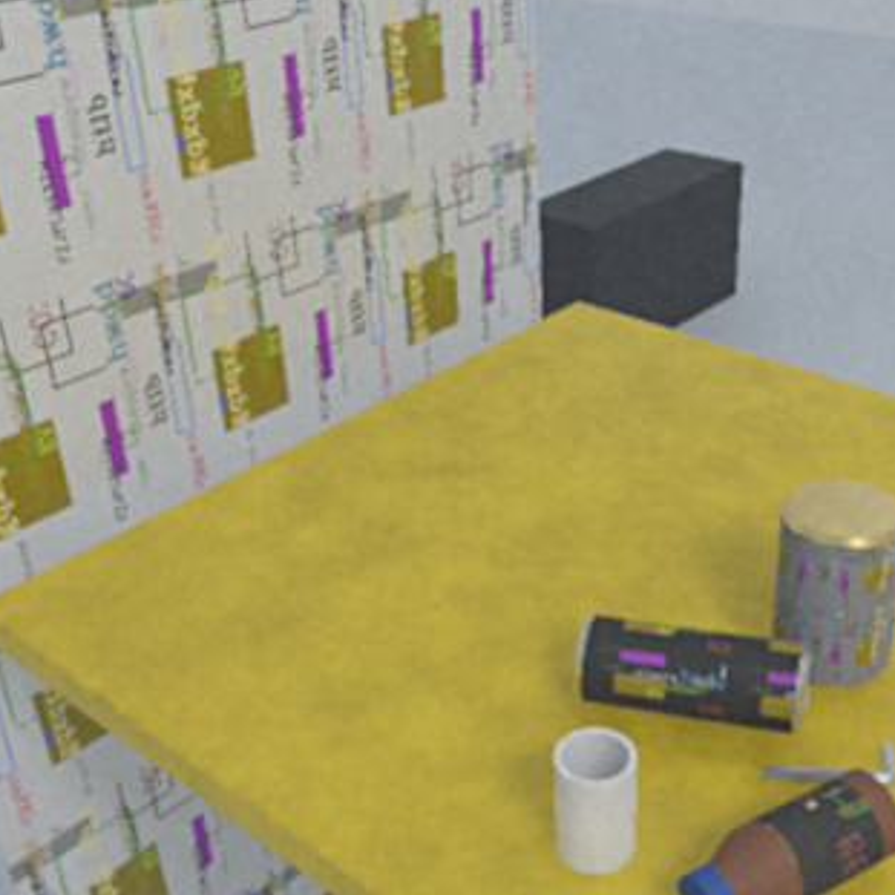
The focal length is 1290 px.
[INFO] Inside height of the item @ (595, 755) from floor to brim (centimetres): 6.0
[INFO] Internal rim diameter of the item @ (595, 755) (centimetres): 3.6
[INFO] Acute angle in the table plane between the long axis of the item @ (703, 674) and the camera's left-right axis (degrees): 19
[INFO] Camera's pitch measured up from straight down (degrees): 61
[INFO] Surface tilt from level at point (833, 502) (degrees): 0
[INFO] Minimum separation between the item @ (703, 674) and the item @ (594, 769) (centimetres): 7.4
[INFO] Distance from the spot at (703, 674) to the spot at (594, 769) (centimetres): 9.5
